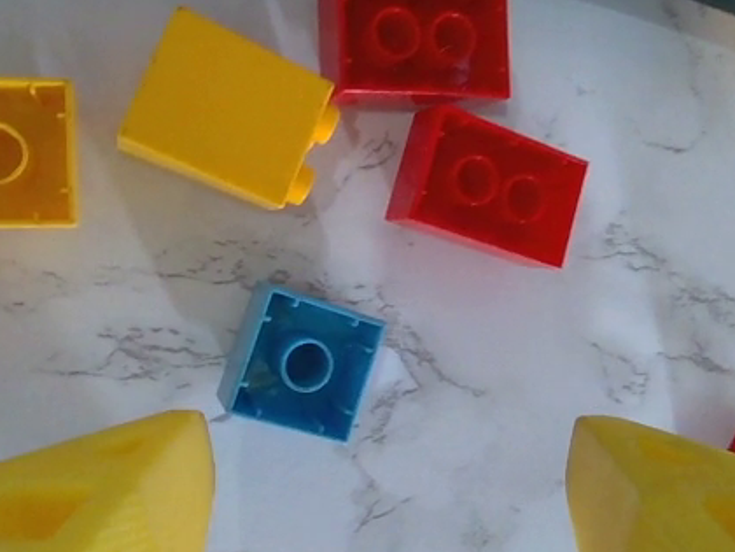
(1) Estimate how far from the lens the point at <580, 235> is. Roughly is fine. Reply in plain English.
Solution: 9 in.
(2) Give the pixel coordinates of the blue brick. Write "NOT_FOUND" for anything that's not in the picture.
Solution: <303, 365>
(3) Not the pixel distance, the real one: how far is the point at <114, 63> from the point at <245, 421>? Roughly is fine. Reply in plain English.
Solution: Looks like 4 in.
